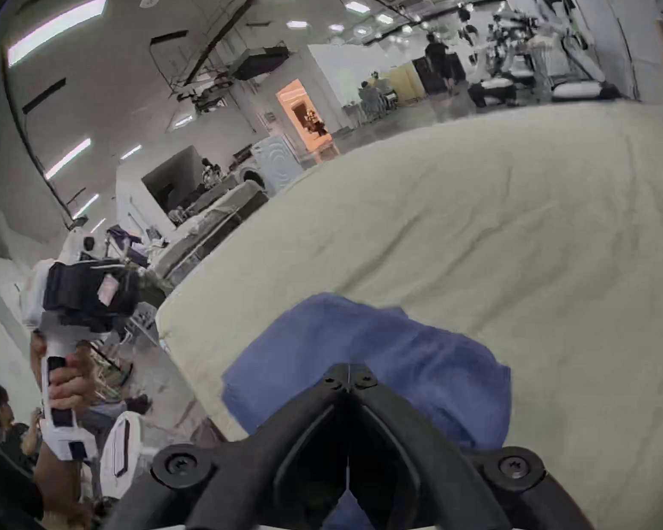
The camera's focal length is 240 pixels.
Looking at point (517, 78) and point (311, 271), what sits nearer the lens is point (311, 271).
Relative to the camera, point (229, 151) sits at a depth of 6.6 metres.
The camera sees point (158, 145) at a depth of 5.2 metres.
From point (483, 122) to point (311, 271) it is 0.8 metres.
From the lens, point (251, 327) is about 0.4 metres away.
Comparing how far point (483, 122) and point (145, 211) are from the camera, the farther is point (145, 211).
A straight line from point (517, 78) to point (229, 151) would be 7.5 metres long.
